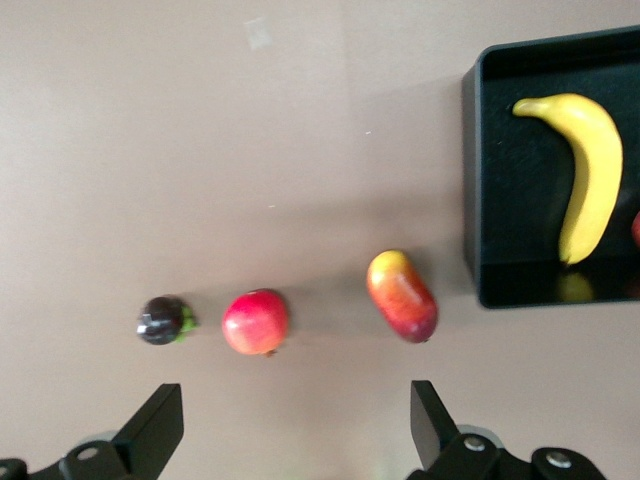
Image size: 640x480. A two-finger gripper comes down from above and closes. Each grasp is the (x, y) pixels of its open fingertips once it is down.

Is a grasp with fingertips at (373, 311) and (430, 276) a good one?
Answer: Yes

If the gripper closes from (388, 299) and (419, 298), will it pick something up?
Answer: No

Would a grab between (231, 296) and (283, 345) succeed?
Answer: Yes

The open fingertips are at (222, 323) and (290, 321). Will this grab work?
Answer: Yes

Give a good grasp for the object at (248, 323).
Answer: [[223, 306], [289, 339]]

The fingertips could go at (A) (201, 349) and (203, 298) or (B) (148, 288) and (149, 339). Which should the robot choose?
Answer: B

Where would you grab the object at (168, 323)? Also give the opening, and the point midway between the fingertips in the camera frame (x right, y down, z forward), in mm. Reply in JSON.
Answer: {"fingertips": [[145, 298], [186, 339]], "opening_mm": 76, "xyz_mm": [-206, 99, 508]}

